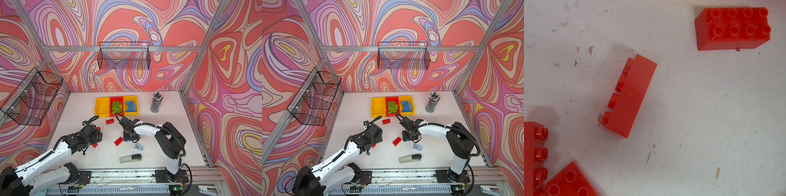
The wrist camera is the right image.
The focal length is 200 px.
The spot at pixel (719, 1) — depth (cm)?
I'd estimate 24.7 cm.
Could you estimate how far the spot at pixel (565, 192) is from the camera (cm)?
It's roughly 14.8 cm from the lens.
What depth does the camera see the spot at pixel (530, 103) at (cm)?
Somewhere near 16.8 cm.
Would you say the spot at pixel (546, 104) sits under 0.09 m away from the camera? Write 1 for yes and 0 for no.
0
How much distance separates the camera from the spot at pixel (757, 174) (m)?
Around 0.222 m.
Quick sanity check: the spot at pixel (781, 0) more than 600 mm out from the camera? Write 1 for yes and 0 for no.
0
